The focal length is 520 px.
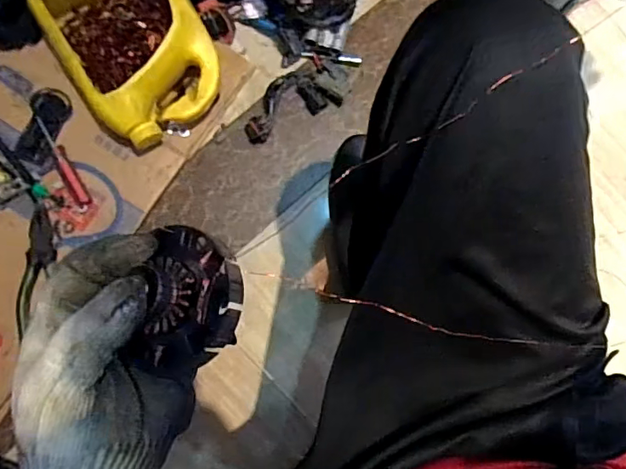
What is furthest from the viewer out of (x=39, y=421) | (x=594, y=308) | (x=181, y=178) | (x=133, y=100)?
(x=181, y=178)

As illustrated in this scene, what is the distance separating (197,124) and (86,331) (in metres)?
0.609

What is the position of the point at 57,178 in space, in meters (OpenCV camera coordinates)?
(-0.361, -0.077, 0.798)

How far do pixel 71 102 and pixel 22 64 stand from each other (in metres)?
0.096

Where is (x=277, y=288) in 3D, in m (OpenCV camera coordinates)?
(-0.049, 0.082, 0.788)

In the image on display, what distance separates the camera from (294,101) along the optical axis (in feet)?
2.699

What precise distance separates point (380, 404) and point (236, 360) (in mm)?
396

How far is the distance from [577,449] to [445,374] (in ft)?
0.348

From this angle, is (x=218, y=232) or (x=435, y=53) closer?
(x=435, y=53)

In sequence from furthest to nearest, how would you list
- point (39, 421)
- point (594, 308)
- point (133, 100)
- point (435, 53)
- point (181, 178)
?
point (181, 178) > point (133, 100) > point (594, 308) > point (435, 53) > point (39, 421)

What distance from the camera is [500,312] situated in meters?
0.352

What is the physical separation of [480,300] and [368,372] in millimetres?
113

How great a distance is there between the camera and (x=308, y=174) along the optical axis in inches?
31.66

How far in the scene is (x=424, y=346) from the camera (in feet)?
1.323

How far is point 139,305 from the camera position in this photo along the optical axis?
0.253 metres

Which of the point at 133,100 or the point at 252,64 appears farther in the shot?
the point at 252,64

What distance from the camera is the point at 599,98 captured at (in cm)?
81.9

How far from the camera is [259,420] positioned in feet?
2.500

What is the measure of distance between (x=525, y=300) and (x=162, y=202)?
0.591 metres

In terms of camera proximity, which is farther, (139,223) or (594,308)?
(139,223)

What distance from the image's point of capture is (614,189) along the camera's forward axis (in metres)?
0.808

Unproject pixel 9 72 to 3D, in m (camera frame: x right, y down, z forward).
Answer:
(-0.440, -0.236, 0.837)

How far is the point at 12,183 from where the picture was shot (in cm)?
79.7
